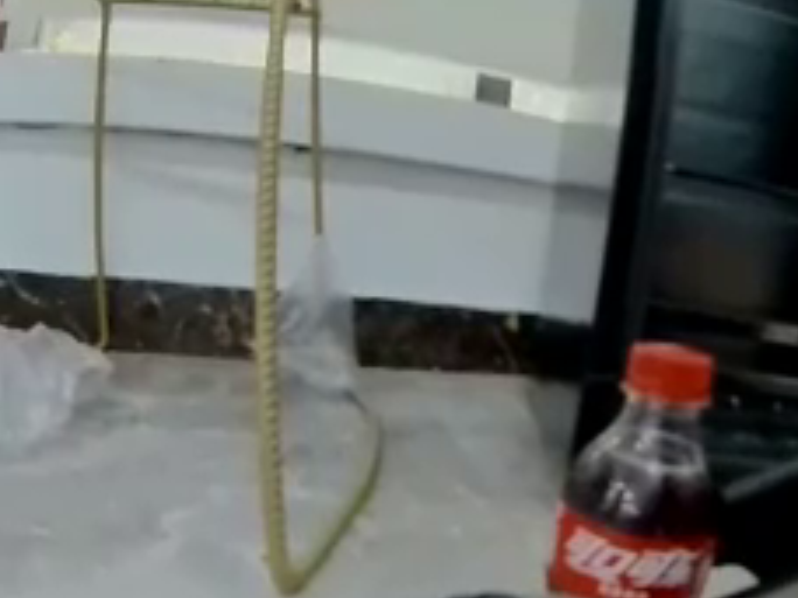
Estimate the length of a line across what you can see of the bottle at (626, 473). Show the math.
Physical size ≈ 4.8 cm
Opposite edges: (577, 464), (715, 491)
Size in pixels = √((715 − 577)² + (491 − 464)²) = 141 px
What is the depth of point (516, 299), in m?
0.698
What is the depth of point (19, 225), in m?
0.559
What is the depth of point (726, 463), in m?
0.339
